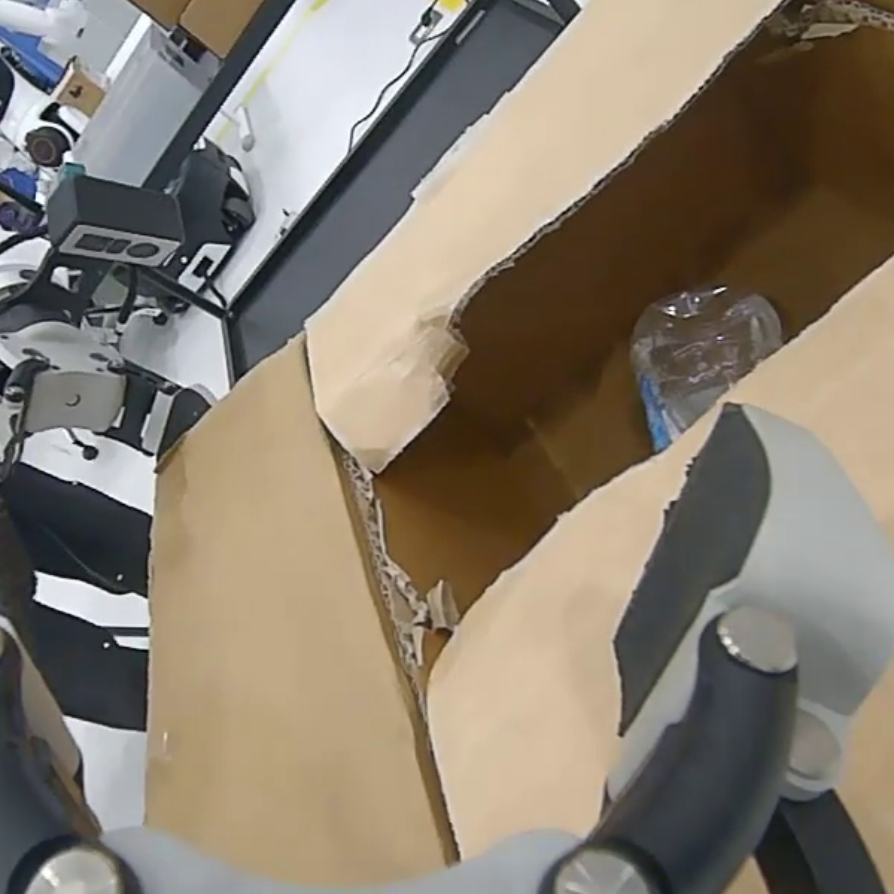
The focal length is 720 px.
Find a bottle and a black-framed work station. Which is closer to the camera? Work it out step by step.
Bottle: at (695, 340), depth ≈ 32.6 cm
Black-framed work station: at (495, 39), depth ≈ 113.0 cm
Compare the depths: 32.6 < 113.0
Closer to the camera: bottle
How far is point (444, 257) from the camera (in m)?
0.294
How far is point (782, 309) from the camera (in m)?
0.355
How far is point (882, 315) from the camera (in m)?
0.167
